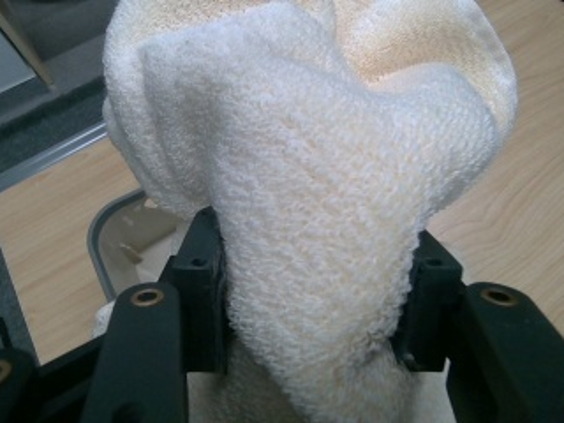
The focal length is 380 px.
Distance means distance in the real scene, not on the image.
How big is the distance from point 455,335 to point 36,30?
1.846 metres

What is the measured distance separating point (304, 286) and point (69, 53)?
1.639m

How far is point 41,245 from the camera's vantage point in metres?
0.409

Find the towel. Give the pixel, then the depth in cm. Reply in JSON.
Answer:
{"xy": [309, 177], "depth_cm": 7.5}

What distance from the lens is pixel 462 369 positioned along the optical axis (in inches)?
2.83

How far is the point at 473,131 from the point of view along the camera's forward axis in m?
0.086

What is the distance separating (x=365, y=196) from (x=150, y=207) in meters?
0.317

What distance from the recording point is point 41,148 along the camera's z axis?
1190 millimetres

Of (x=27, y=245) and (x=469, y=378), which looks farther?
(x=27, y=245)

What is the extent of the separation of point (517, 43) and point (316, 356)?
1.974 ft

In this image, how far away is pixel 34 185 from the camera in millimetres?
444

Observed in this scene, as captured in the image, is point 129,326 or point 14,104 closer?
point 129,326

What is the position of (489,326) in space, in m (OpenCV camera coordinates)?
(0.034, 0.019, 0.064)

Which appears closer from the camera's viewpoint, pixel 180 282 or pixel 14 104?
pixel 180 282

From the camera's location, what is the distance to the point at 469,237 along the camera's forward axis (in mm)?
407

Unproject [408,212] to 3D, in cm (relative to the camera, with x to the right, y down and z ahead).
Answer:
(2.5, 0.0, 7.9)

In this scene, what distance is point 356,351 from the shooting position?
7.6cm

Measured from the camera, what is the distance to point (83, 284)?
1.277 feet
